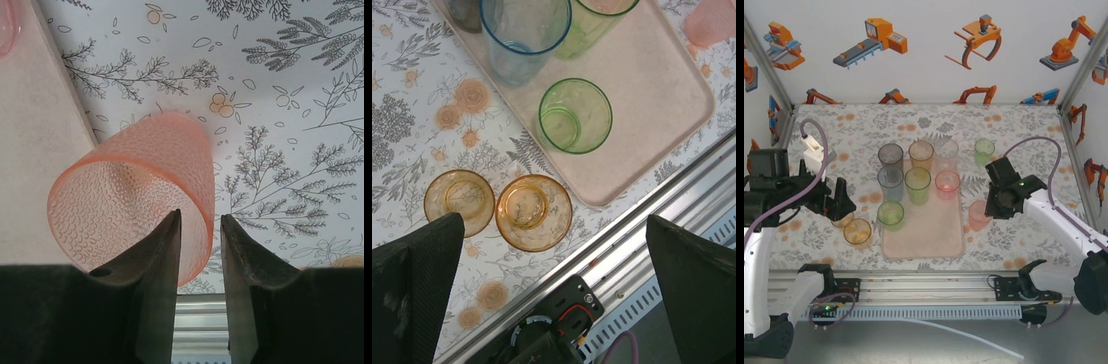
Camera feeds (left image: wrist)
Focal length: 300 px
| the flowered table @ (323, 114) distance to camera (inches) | 7 |
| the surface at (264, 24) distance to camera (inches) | 7 |
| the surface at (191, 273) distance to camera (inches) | 6 |
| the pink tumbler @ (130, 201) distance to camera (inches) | 8 |
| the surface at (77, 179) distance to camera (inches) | 6 |
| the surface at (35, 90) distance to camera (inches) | 8 |
